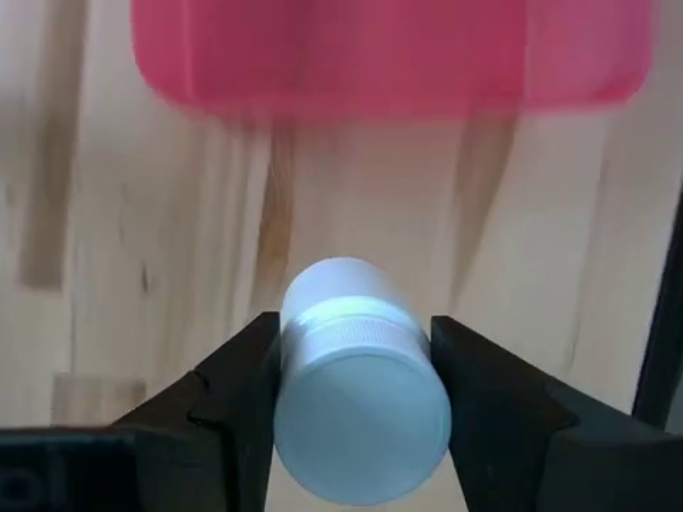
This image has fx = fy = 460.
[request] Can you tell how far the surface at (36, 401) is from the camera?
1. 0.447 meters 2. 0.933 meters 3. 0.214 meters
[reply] 3
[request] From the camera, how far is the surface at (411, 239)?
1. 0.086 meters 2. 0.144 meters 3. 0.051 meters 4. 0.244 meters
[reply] 4
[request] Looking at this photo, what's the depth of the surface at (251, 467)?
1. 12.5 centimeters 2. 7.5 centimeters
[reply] 2
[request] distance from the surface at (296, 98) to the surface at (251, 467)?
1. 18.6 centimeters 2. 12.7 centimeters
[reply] 1
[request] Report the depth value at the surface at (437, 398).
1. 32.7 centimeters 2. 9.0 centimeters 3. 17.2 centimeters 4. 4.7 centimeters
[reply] 2
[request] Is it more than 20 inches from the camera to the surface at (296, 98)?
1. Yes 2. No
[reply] 2
